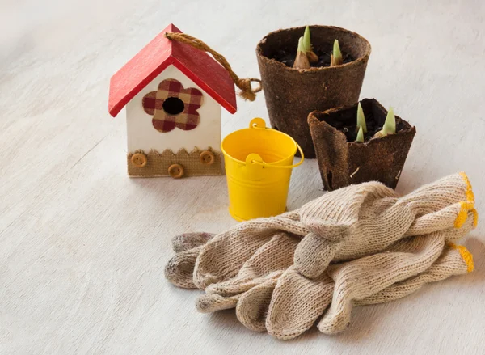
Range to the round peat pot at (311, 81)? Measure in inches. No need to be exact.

34 in

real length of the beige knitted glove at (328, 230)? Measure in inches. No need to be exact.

9 in

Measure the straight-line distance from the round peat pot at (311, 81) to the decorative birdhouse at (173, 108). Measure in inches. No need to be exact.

4 in

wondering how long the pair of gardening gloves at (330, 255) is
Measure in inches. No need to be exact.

8 in

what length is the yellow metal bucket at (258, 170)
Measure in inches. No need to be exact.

3 in

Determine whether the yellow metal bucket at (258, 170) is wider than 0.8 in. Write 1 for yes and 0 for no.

1

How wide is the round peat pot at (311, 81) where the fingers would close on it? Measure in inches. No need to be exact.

3 in

